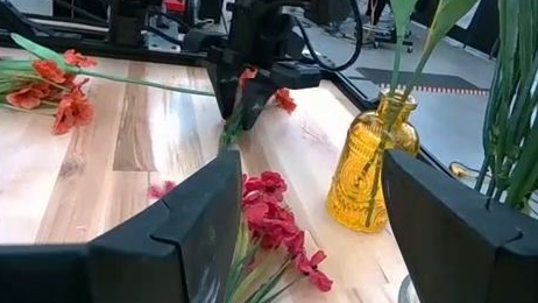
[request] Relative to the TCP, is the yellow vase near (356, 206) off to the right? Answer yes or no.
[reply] yes
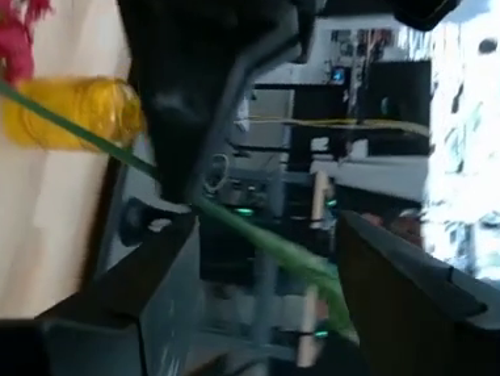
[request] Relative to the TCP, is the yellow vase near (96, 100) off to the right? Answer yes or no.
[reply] no
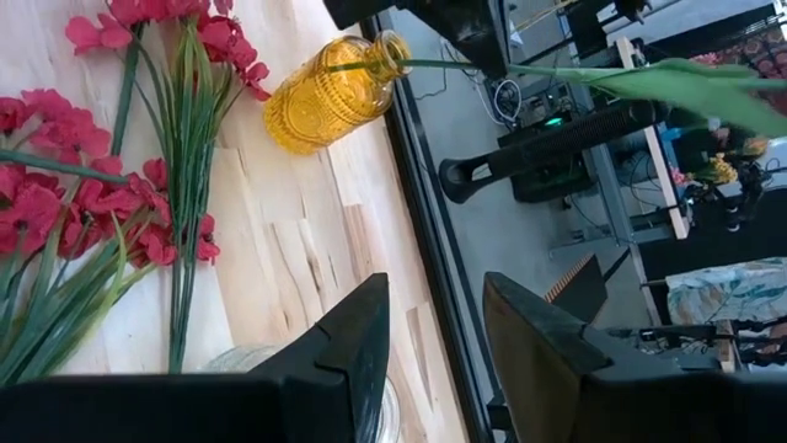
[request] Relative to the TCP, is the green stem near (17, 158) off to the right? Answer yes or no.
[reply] no
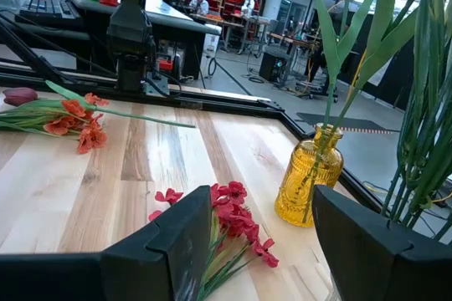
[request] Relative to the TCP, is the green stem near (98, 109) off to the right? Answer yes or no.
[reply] no
